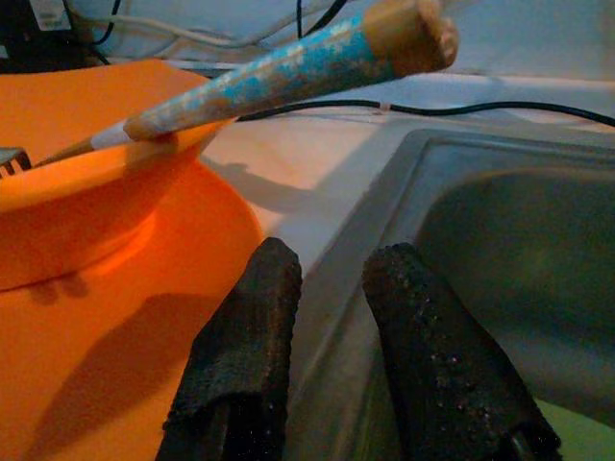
For my depth test, please say which of the spot at pixel <145, 284> and the spot at pixel <396, 319> is the farther object.
the spot at pixel <145, 284>
Does the long handle at <288, 71> fall at a range of less than 6.2 inches from the camera?
yes
Compare the depth of the spot at pixel <40, 48> and the spot at pixel <80, 144>. Which is farther?
the spot at pixel <40, 48>
At what distance from the camera does the spot at pixel <81, 14> appear?
18.4 inches
What's the distance from my viewpoint to the spot at pixel <418, 157>?
10.7 inches
Looking at this photo, what's the depth of the spot at pixel <254, 303>?
2.9 inches
